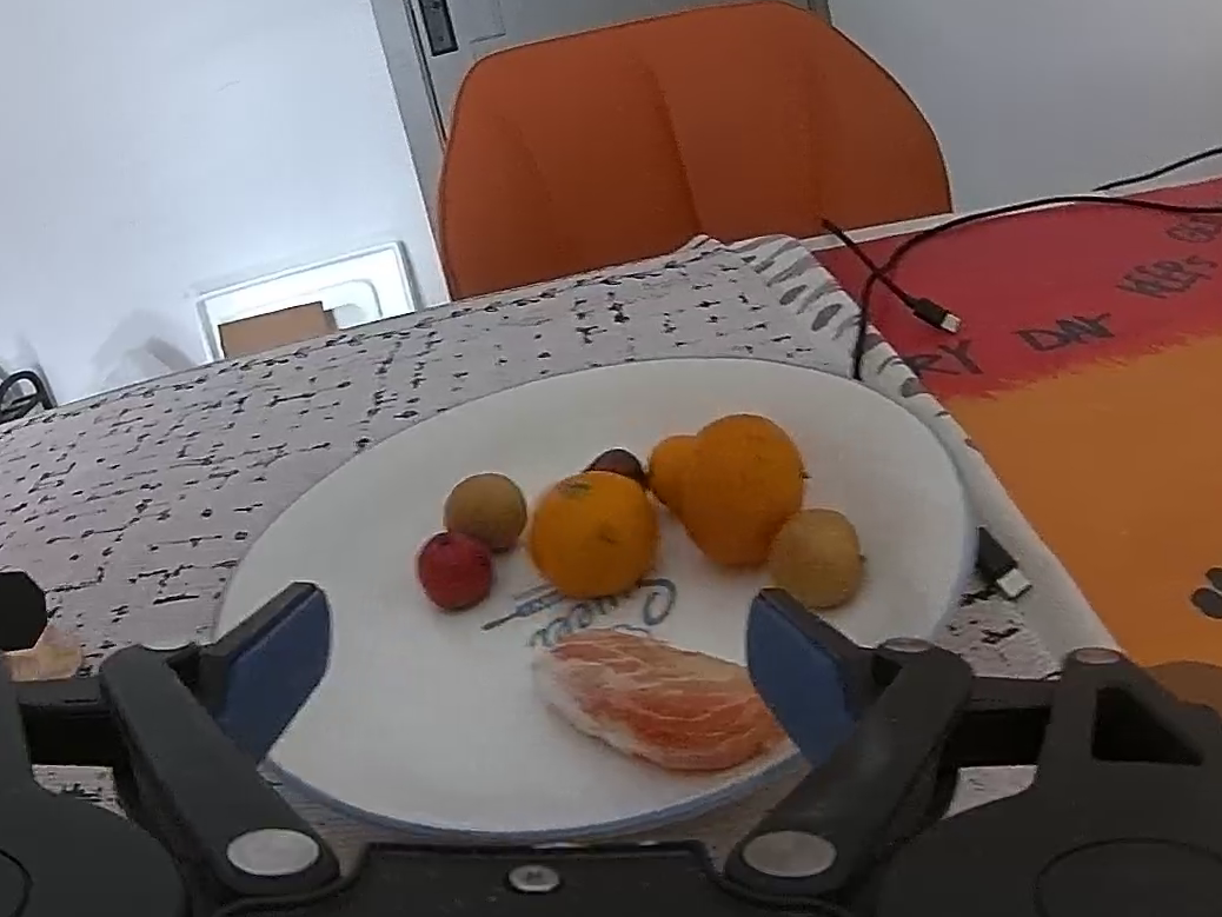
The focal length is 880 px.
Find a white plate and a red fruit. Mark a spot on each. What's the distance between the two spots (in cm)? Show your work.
White plate: pixel (426, 725), depth ≈ 22.1 cm
Red fruit: pixel (452, 566), depth ≈ 26.2 cm
Difference in the image plane ≈ 3.6 cm
Depth difference = 26.2 - 22.1 = 4.1 cm
Straight-line distance = √(difference in the image plane² + depth difference²) = √(3.6² + 4.1²) = 5.5 cm
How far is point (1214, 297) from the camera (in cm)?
34.5
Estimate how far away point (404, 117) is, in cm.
168.6
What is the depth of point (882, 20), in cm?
137.6
